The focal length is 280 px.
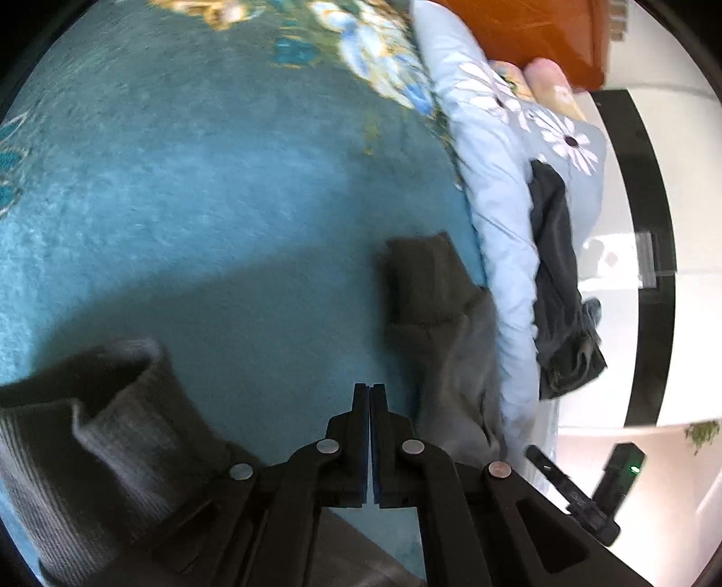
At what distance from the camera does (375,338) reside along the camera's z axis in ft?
0.517

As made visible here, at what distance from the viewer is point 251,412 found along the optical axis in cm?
9.9

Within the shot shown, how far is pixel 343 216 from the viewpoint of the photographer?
141mm

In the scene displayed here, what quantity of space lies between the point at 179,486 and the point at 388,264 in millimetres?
157

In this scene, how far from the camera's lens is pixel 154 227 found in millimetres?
71

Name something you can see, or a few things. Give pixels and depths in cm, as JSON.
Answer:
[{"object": "floral pillow", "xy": [542, 118], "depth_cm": 46.9}, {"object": "sleeve", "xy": [433, 325], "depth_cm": 16.3}, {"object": "teal bedspread", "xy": [203, 203], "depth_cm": 8.5}]

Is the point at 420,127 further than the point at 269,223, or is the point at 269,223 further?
the point at 420,127

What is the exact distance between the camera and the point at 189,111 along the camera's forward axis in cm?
7.3

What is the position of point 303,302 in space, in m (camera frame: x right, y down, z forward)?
(-0.027, -0.006, 0.121)

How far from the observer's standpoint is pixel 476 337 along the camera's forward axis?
184 millimetres

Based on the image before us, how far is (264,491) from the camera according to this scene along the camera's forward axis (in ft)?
0.197

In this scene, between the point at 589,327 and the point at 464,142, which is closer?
the point at 464,142

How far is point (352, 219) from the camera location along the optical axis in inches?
5.78

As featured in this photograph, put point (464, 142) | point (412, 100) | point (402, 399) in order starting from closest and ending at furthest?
point (402, 399)
point (412, 100)
point (464, 142)

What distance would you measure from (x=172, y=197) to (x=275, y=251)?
0.162 ft

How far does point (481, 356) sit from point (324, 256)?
13.6cm

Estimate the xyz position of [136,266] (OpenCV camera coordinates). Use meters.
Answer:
(-0.074, -0.017, 0.066)

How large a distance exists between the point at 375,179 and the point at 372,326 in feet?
0.310
